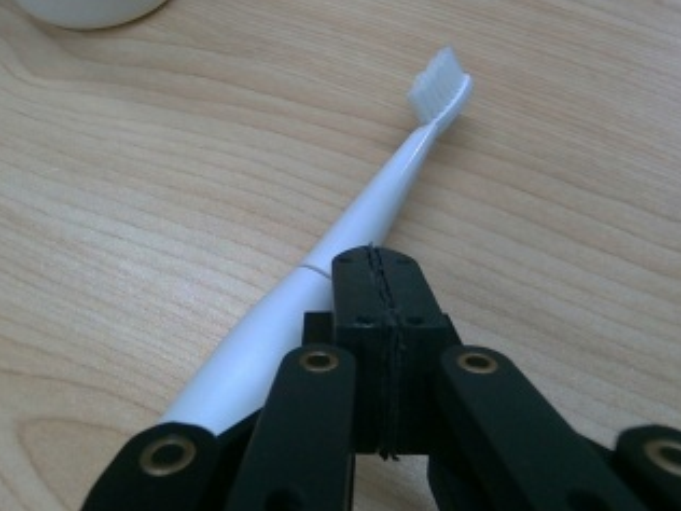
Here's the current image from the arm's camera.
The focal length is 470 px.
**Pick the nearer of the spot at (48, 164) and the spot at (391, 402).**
the spot at (391, 402)

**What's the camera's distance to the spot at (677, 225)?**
0.133 m

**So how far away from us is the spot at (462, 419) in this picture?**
0.062 m

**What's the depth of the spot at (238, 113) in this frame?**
0.157 m

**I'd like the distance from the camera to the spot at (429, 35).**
0.173 m

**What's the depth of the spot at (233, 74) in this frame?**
0.166 m

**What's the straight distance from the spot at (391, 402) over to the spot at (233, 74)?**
0.135 m

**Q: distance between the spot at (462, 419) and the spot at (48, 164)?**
0.149 m

